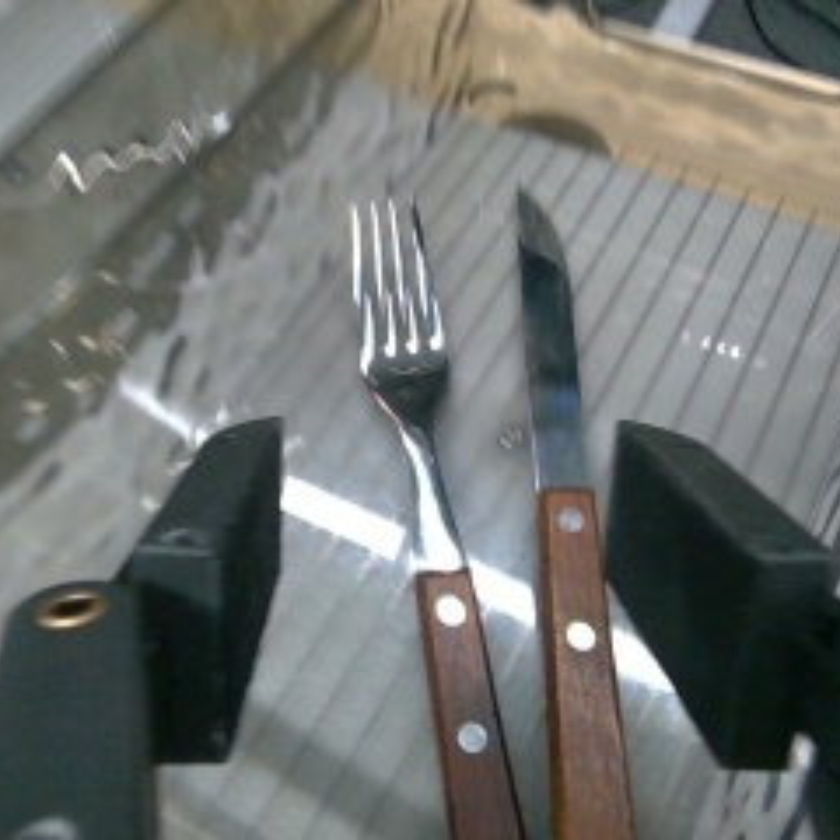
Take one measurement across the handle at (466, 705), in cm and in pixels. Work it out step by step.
Actual size ≈ 1.3 cm
Edges: (435, 712), (493, 701)
Size in pixels = √((493 − 435)² + (712 − 701)²) = 59 px
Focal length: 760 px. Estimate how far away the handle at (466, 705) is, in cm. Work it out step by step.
Depth = focal length × actual size ÷ size in pixels = 760 × 1.3 ÷ 59 = 16.7 cm
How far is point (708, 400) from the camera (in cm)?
20.5
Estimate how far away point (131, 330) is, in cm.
22.2
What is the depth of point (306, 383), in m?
0.21
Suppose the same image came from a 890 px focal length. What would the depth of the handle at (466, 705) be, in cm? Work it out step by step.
Depth = focal length × actual size ÷ size in pixels = 890 × 1.3 ÷ 59 = 19.6 cm
